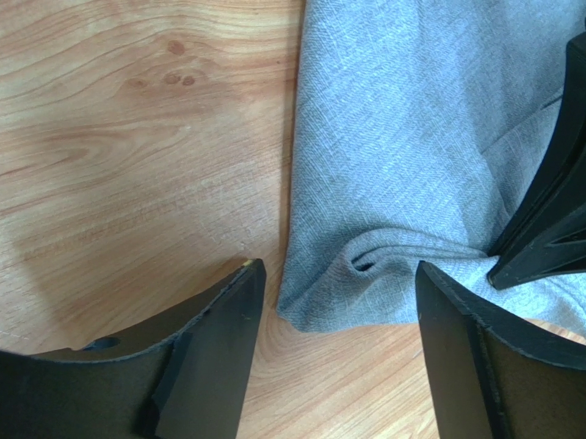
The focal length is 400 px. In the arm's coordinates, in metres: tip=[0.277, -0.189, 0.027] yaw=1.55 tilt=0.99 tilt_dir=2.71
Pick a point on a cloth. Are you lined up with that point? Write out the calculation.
Cloth: pixel (431, 80)
Spot straight below the gripper: (322, 270)
Gap right in the image ≈ 0.058 m
Gap up in the image ≈ 0.088 m
Image right, in the arm's axes = (cos(yaw), sin(yaw)) = (cos(1.55), sin(1.55)) = (0.021, 1.000)
Image up, in the arm's axes = (-sin(yaw), cos(yaw)) = (-1.000, 0.021)
Move = gap right * image right + gap up * image up = 0.058 * (0.021, 1.000) + 0.088 * (-1.000, 0.021) = (-0.087, 0.060) m
Target = tip + move = (0.277, -0.189) + (-0.087, 0.060) = (0.190, -0.129) m
Distance to move = sqrt((-0.087)^2 + 0.060^2) = 0.106 m
Lined up (within 0.02 m)? 0.106 >= 0.02, so no
